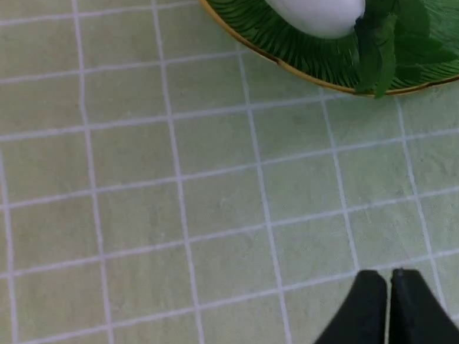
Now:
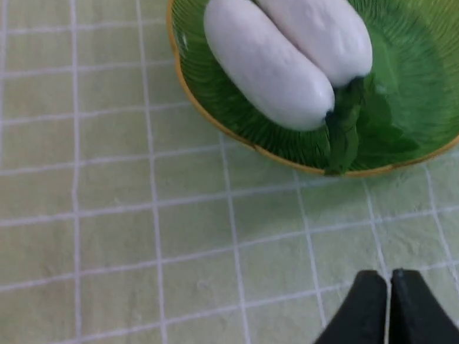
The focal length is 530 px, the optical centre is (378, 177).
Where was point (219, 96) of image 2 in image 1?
out of view
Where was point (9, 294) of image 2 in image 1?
[26, 211]
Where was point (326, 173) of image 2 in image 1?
[356, 92]
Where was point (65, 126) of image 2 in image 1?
[65, 27]
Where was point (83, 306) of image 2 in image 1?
[104, 224]
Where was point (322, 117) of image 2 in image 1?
[351, 25]
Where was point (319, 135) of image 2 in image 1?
[346, 42]
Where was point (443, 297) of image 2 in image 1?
out of view
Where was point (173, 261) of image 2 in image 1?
[194, 179]
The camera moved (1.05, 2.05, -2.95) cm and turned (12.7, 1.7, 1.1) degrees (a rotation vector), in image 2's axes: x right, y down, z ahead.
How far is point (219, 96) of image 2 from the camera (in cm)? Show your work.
Same point in image 1: out of view, so can't triangulate
Depth by eye ≈ 39.6 cm
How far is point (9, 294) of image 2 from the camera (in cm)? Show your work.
Same point in image 1: (26, 211)
Lens distortion: small
With the camera's turn undone = (26, 211) rotated by (-12.7, -1.7, -1.1) degrees = (-11, 342)
Parallax in y = 342 − 294 = 48 px
Pixels from centre = 342 − 177 = 165 px
Depth = (focal length × move down − pixels from centre × move ahead) / parallax = (530 × 2.05 − 165 × (-2.95)) / 48 = (1086.5 − (-486.75)) / 48 = 1573.25 / 48 = 32.8 cm
